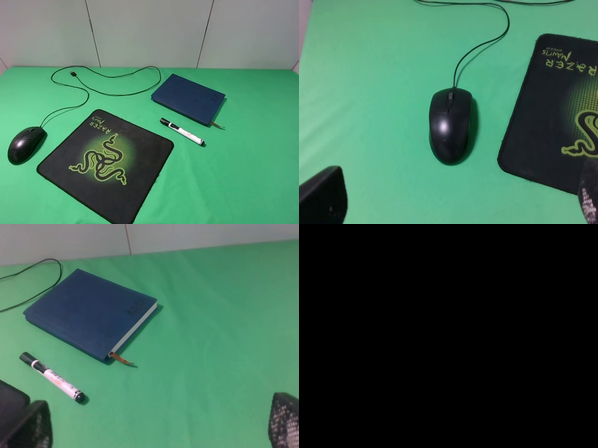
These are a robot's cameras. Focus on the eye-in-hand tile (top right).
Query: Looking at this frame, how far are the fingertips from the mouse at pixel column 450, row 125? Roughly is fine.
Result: 235 mm.
